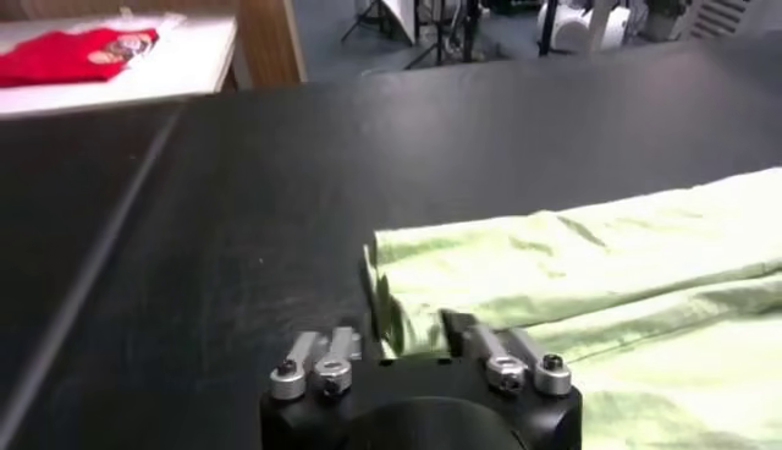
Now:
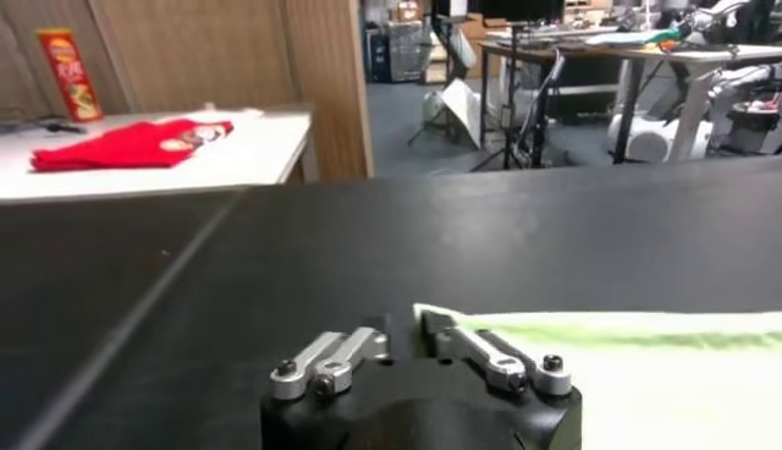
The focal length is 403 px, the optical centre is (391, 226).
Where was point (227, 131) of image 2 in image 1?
[154, 40]
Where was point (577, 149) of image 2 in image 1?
[508, 41]
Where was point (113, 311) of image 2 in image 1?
[106, 201]
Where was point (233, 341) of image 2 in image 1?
[210, 211]
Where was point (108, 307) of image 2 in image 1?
[101, 199]
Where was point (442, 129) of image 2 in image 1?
[376, 23]
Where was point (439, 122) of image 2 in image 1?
[372, 16]
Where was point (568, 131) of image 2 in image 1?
[501, 21]
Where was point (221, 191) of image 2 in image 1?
[166, 101]
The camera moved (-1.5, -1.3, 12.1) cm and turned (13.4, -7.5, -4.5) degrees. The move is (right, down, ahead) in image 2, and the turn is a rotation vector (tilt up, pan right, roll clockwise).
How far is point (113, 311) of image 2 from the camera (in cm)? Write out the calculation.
Same point in image 1: (106, 201)
Lens distortion: small
With the camera's turn undone = (106, 201) rotated by (-13.4, 7.5, 4.5) degrees = (176, 275)
Shift in x = 176 - 113 = 63 px
Pixels from centre = 176 - 391 = -215 px
Depth = (focal length × move right - pixels from centre × move ahead) / shift = (403 × (-1.5) - (-215) × 12.1) / 63 = (-604.5 - (-2601.5)) / 63 = 1997 / 63 = 31.7 cm
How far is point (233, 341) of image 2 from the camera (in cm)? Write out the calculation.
Same point in image 1: (210, 211)
Lens distortion: small
With the camera's turn undone = (210, 211) rotated by (-13.4, 7.5, 4.5) degrees = (266, 293)
Shift in y = 293 - 341 = -48 px
Pixels from centre = 293 - 226 = 67 px
Depth = (focal length × move down - pixels from centre × move ahead) / shift = (403 × (-1.3) - 67 × 12.1) / (-48) = (-523.9 - 810.7) / (-48) = -1334.6 / (-48) = 27.8 cm
